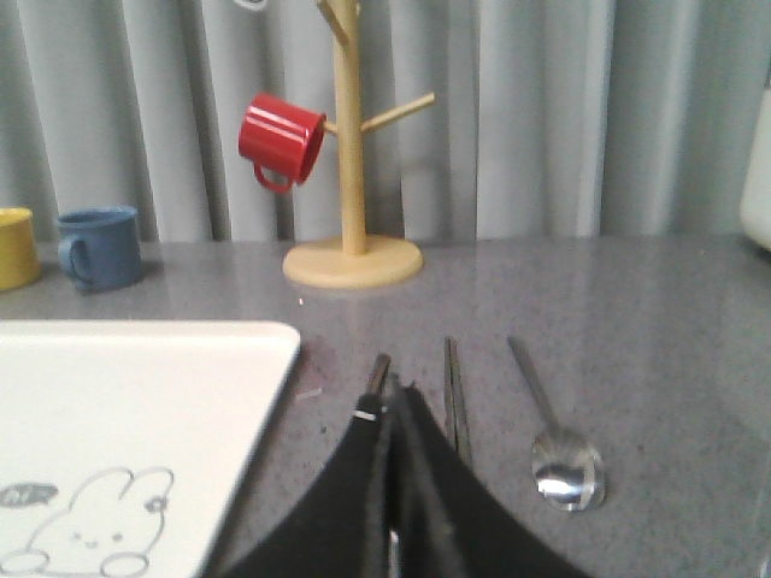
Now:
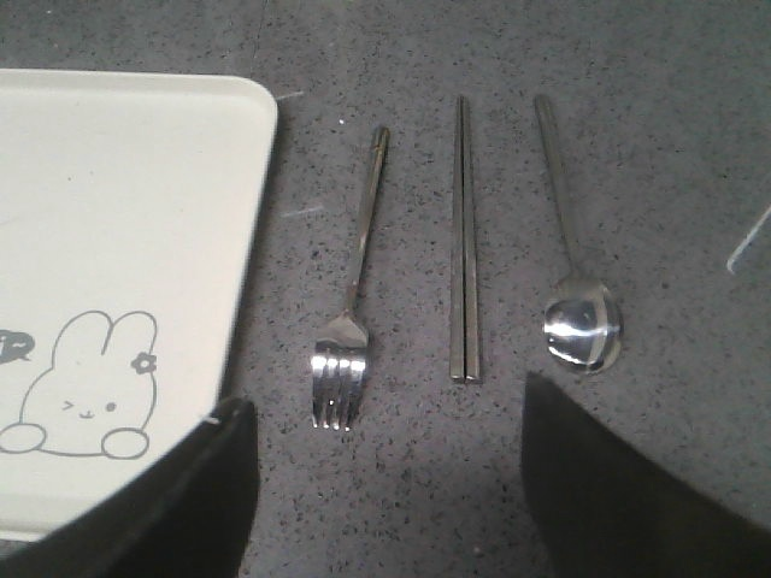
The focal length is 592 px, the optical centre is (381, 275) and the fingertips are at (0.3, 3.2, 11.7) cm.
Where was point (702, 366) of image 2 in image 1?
[689, 503]
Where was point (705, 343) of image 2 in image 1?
[687, 487]
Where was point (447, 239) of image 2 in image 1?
[441, 419]
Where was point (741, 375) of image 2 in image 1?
[727, 509]
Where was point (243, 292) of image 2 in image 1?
[256, 456]
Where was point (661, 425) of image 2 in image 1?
[660, 549]
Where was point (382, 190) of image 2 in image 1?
[383, 390]
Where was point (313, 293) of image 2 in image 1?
[319, 456]
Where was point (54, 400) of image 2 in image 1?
[65, 533]
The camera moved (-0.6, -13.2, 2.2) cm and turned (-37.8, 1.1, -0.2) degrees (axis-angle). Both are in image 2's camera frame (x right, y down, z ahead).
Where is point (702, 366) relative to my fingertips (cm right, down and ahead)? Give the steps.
Match in image 1: (689, 503)
Lens distortion: small
With the camera's turn undone = (689, 503) rotated by (37.8, -1.1, 0.2) degrees = (667, 98)
Disparity in y = 98 - 366 = -268 px
Pixels from centre = 98 - 275 = -177 px
Depth = (focal length * move down - pixels from centre * move ahead) / disparity = (592 * (-13.2) - (-177) * 2.2) / (-268) = (-7814.4 - (-389.4)) / (-268) = -7425 / (-268) = 27.7 cm
Right of the camera = (x - centre x) * depth / focal length = (702 - 381) * 27.7 / 592 = 15.0 cm
Down from the camera = (y - centre y) * depth / focal length = (366 - 275) * 27.7 / 592 = 4.3 cm
From the fingertips = (right, down, depth) - fingertips = (15.0, 4.3, 27.7) - (0.3, 3.2, 11.7) = (14.7, 1.1, 16.0) cm
Is that point where the fingertips would close? no
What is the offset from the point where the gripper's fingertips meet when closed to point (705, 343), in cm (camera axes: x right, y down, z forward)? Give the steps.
Match in image 1: (687, 487)
Lens distortion: small
With the camera's turn undone = (687, 487) rotated by (37.8, -1.1, 0.2) degrees = (670, 83)
Disparity in y = 83 - 343 = -260 px
Pixels from centre = 83 - 275 = -192 px
Depth = (focal length * move down - pixels from centre * move ahead) / disparity = (592 * (-13.2) - (-192) * 2.2) / (-260) = (-7814.4 - (-422.4)) / (-260) = -7392 / (-260) = 28.4 cm
Right of the camera = (x - centre x) * depth / focal length = (705 - 381) * 28.4 / 592 = 15.5 cm
Down from the camera = (y - centre y) * depth / focal length = (343 - 275) * 28.4 / 592 = 3.3 cm
From the fingertips = (right, down, depth) - fingertips = (15.5, 3.3, 28.4) - (0.3, 3.2, 11.7) = (15.2, 0.1, 16.7) cm
Is that point where the fingertips would close? no
